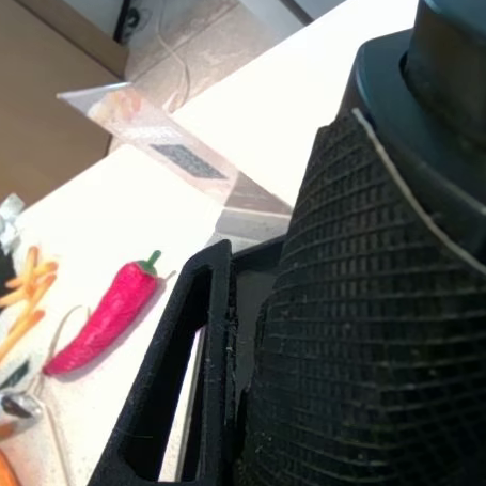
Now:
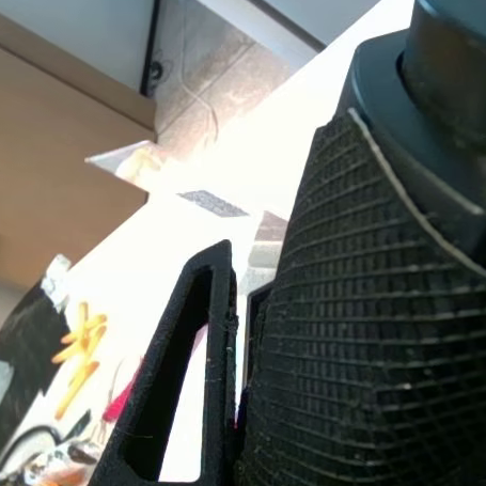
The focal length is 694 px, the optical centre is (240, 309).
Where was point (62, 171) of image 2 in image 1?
[26, 107]
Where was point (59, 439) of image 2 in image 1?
out of view
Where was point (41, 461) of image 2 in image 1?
out of view
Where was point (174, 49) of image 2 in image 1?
out of view
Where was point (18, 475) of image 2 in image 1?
out of view
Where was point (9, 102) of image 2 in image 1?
out of view
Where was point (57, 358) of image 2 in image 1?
out of view
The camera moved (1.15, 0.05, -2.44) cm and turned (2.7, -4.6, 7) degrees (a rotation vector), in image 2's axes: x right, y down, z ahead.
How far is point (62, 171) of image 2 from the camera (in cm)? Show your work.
Match in image 1: (26, 107)
Lens distortion: small
With the camera's turn undone = (26, 107) rotated by (-2.7, 4.6, -7) degrees = (68, 169)
Shift in x = 68 - 62 = 6 px, too small to triangulate
Estimated depth ≈ 279.7 cm
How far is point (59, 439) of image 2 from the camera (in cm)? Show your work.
Match in image 1: out of view, so can't triangulate
Estimated depth ≈ 75.9 cm
